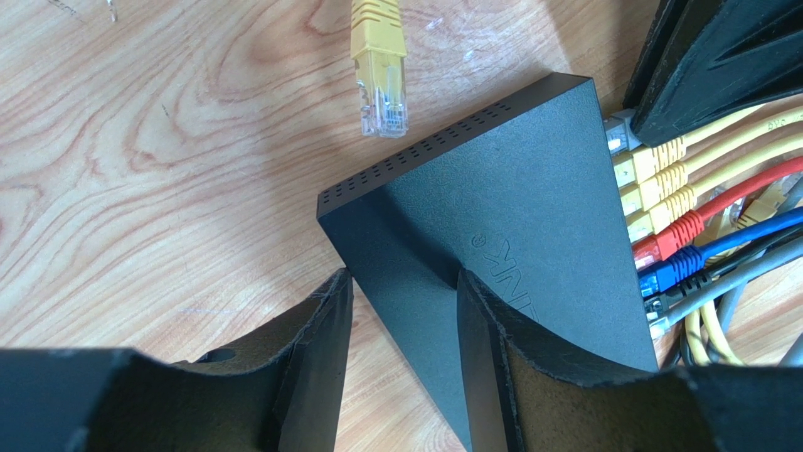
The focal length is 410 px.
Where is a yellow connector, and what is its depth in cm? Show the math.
Position in the image: (377, 36)
Opposite edges: (356, 69), (403, 68)
Apparent size = √((403 − 356)² + (69 − 68)²) = 47 px
Physical size ≈ 1.4 cm
Distance = focal length × physical size / apparent size = 410 × 1.4 / 47 = 12.2 cm
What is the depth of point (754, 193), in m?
0.18
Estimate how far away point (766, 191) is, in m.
0.18
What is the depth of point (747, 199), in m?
0.18
